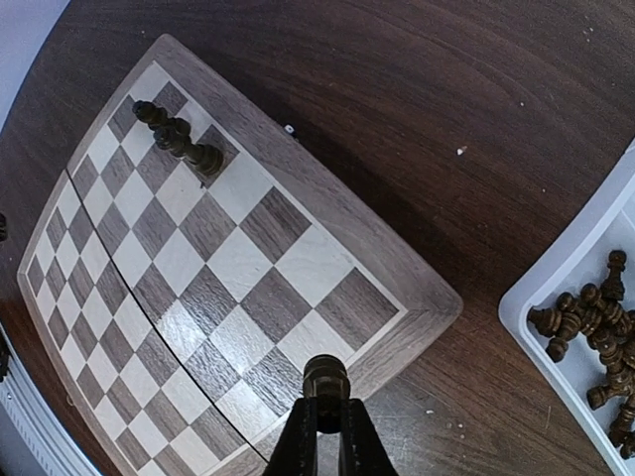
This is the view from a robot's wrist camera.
Under 9.1 cm from the camera, the spot at column 391, row 132?
no

Give an estimate of the distance between the spot at column 85, row 383 and the spot at column 391, row 132. No need to be exact.
about 30 cm

Order the spot at column 298, row 369 and the spot at column 85, row 383 by distance to the camera: which is closest?
the spot at column 298, row 369

What's the depth to the spot at column 104, row 30? No need to be exact.
about 28 cm

Next, the distance between the spot at column 98, row 109 and the spot at column 298, row 369. No need to be exact.
about 30 cm

